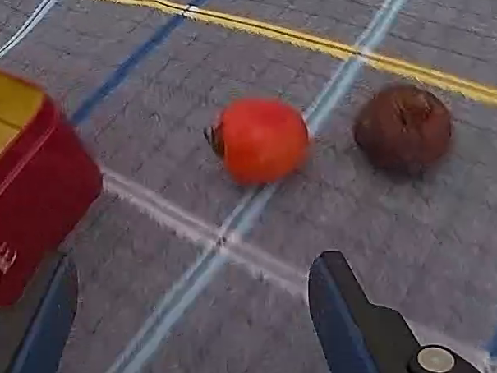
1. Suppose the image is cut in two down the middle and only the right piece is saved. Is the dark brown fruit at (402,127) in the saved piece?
yes
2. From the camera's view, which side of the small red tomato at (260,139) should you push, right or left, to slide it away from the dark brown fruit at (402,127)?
right
